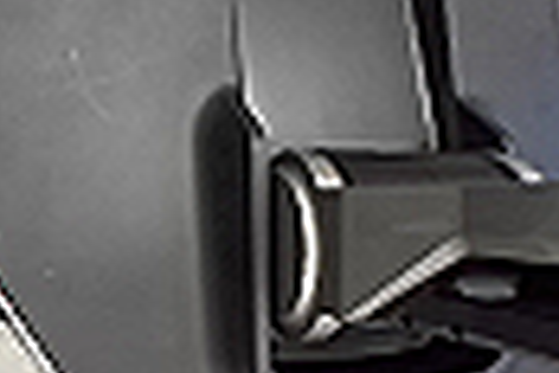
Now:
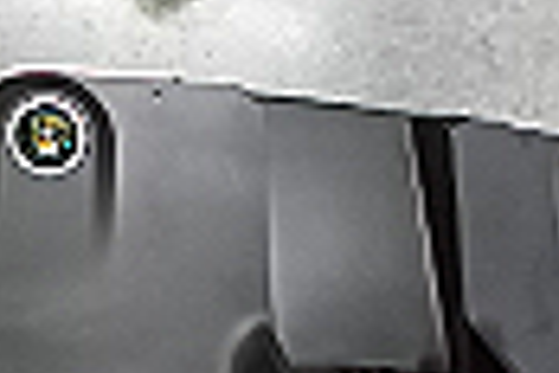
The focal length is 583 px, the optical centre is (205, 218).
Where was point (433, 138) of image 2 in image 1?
out of view
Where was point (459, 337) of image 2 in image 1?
[447, 116]
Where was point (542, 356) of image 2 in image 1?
[541, 140]
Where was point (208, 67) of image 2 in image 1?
out of view
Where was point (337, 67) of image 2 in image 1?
out of view
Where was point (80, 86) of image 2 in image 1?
out of view
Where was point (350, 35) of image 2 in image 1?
out of view
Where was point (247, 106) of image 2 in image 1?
out of view
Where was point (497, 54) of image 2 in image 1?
out of view
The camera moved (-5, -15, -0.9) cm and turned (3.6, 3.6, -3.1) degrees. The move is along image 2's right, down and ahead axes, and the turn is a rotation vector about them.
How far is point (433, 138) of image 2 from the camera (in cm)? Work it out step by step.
Match in image 1: out of view, so can't triangulate
Depth ≈ 56.6 cm
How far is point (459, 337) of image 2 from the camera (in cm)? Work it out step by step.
Match in image 1: (447, 116)
Lens distortion: small
With the camera's turn undone = (447, 116) rotated by (-3.6, -3.6, 3.1) degrees = (407, 167)
Disparity in y = 167 − 337 = -170 px
Pixels from centre = 167 − 218 = -51 px
Depth = (focal length × move down − pixels from centre × move ahead) / disparity = (583 × (-15) − (-51) × (-0.9)) / (-170) = (-8745 − 45.9) / (-170) = -8790.9 / (-170) = 51.7 cm
